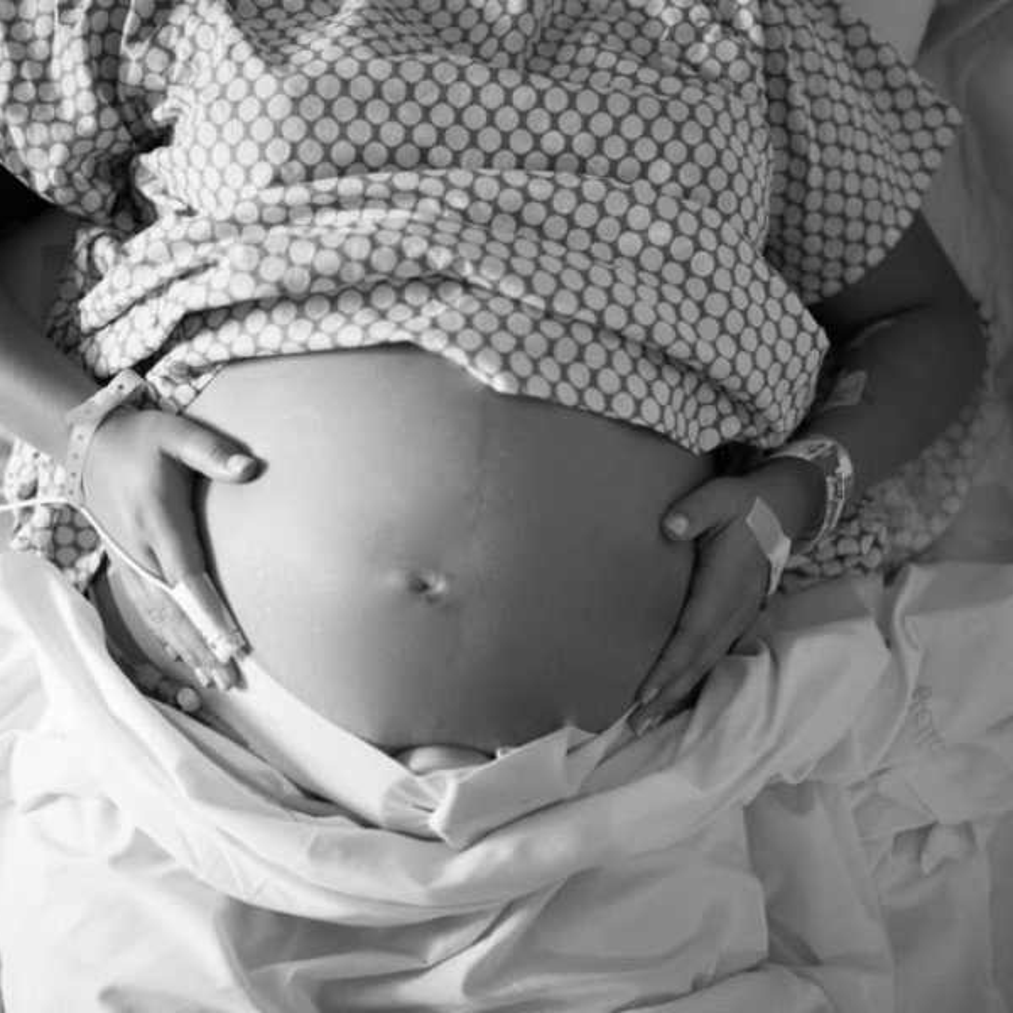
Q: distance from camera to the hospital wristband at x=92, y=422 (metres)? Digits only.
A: 1.029
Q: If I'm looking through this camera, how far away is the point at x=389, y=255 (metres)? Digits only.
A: 0.982
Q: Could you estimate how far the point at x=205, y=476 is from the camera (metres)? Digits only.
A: 1.027
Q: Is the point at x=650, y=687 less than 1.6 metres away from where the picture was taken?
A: Yes
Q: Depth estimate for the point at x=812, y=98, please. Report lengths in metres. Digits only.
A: 1.080
